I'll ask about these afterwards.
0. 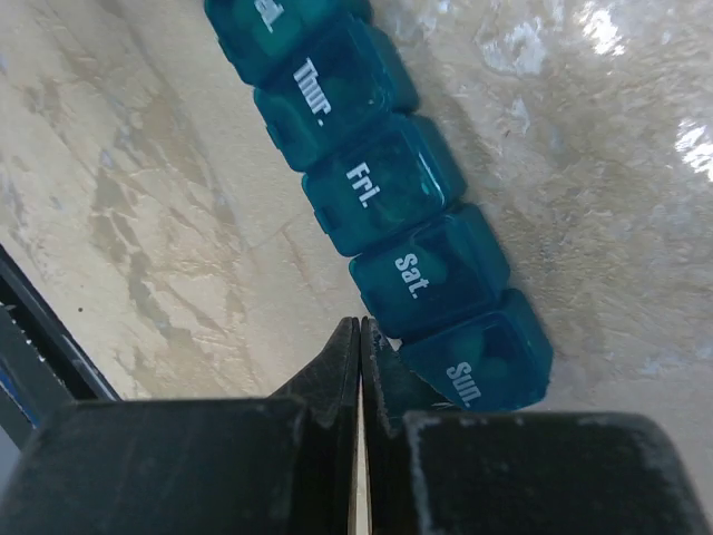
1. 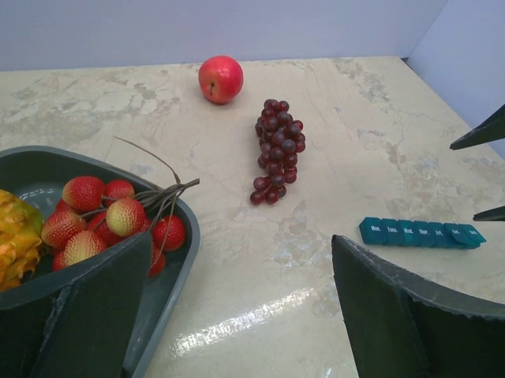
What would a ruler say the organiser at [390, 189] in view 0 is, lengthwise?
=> 0.042m.
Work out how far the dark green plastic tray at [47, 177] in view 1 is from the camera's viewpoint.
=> 0.374m.
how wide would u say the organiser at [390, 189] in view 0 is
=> 0.026m.
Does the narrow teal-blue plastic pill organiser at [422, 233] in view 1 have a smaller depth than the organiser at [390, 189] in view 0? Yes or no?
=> No.
